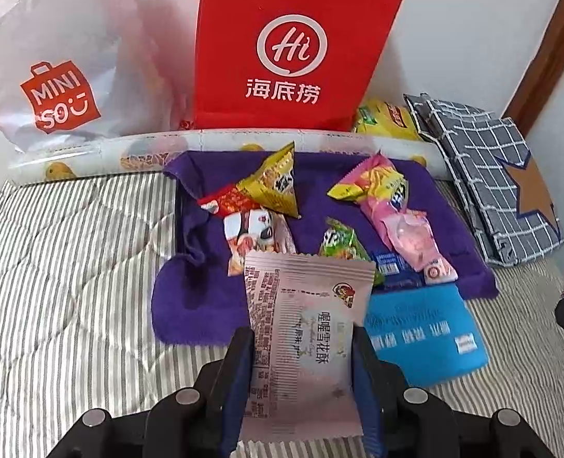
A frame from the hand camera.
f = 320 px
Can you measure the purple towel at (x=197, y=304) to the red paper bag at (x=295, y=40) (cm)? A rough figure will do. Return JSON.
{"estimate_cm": 31}

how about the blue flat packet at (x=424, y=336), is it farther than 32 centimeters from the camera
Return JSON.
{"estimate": false}

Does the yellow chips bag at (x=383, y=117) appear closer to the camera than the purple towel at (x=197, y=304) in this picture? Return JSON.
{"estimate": false}

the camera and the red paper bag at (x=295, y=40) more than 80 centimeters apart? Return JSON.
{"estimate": false}

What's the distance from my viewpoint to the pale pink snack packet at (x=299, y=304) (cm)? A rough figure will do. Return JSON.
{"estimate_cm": 11}

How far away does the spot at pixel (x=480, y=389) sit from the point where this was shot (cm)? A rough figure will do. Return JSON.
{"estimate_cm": 26}

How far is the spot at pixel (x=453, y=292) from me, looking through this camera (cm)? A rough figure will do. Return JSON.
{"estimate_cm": 26}

